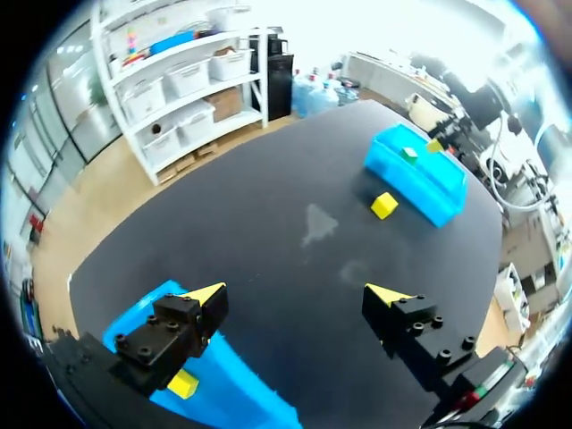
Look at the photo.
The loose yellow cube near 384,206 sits 0.293m from the camera.
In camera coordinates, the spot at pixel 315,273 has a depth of 0.260m.
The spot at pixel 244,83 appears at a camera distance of 1.445m.
